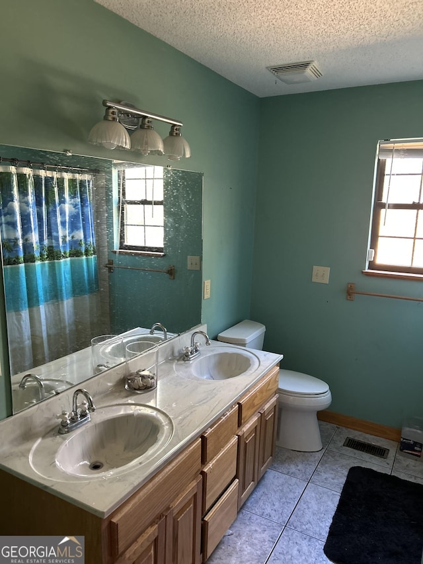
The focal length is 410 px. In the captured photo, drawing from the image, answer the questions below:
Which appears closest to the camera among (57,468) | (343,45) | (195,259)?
(57,468)

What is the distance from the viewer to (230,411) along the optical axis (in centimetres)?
189

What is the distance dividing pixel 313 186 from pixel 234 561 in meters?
2.39

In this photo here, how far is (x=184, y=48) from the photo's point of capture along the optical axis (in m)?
2.13

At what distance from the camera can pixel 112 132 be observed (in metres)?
1.60

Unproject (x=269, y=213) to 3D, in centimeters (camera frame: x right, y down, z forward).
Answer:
(45, -54, 319)

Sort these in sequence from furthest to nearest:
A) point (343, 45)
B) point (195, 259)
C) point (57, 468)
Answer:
point (195, 259), point (343, 45), point (57, 468)

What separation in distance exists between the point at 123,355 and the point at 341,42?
190 centimetres

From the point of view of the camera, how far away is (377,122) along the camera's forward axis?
108 inches

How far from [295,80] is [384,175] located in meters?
0.92

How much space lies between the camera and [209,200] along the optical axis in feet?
8.55

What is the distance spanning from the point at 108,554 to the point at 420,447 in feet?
7.67

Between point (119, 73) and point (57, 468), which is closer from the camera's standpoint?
point (57, 468)

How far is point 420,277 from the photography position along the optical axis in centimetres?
273

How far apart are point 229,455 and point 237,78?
2234 mm

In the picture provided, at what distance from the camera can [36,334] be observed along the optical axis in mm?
1600

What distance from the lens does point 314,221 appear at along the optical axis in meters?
3.03

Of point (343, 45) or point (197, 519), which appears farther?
point (343, 45)

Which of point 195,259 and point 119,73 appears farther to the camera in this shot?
point 195,259

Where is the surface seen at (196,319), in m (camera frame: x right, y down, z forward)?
(-0.10, 0.24, 2.64)

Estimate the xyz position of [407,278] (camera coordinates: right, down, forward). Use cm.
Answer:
(134, -2, 277)

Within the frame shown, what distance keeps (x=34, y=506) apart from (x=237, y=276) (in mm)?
2096

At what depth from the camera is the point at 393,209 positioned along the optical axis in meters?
2.87
